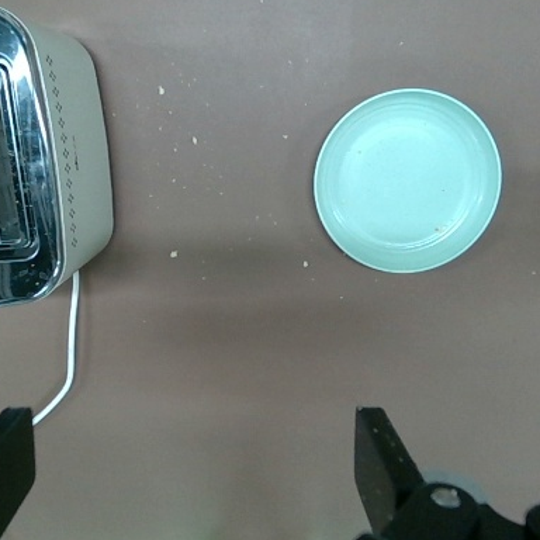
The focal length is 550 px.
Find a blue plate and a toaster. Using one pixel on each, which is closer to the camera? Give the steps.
Blue plate: pixel (409, 165), depth ≈ 59.4 cm
Toaster: pixel (11, 83), depth ≈ 42.7 cm
Comparison: 42.7 < 59.4
Answer: toaster
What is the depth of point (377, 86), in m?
0.586
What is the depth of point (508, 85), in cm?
57.9
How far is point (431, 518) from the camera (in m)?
0.098
